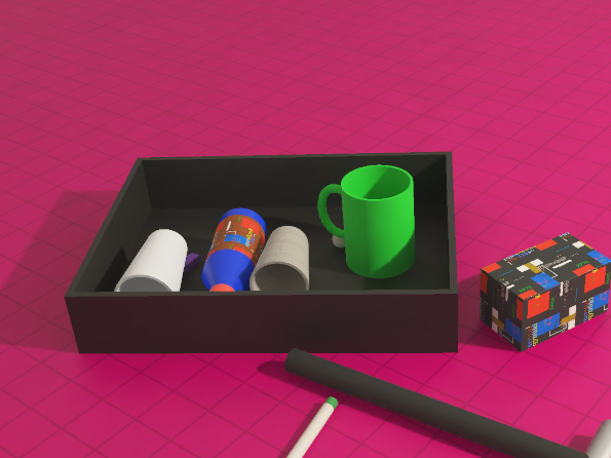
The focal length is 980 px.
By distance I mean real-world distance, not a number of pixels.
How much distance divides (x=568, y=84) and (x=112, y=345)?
859 mm

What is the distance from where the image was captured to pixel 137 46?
1.81 metres

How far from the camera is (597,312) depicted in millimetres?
1027

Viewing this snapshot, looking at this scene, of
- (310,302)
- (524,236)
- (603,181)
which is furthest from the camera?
(603,181)

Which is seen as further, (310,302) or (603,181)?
(603,181)

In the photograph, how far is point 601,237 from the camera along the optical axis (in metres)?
1.16

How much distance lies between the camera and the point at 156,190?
4.197 feet

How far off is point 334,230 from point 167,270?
0.684 ft

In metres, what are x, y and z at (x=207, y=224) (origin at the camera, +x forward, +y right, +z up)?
(1.250, -0.124, 0.006)

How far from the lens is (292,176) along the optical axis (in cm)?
124.6

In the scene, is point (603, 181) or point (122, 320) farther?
point (603, 181)

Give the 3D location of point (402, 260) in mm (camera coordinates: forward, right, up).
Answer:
(1114, 110, -36)

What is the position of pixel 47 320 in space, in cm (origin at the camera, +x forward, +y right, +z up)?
(110.8, -28.7, -10.3)

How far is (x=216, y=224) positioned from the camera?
4.097 ft

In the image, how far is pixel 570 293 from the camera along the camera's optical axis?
989mm

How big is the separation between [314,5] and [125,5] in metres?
0.39

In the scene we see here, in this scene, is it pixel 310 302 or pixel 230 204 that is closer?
pixel 310 302

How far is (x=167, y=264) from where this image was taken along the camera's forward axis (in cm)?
107.6

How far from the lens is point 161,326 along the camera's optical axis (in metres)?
1.02

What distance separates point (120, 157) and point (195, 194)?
0.21m

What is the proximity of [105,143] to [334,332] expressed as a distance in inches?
24.56

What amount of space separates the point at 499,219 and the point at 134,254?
1.482 ft

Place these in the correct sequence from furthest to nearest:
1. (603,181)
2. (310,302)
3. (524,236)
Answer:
(603,181) → (524,236) → (310,302)
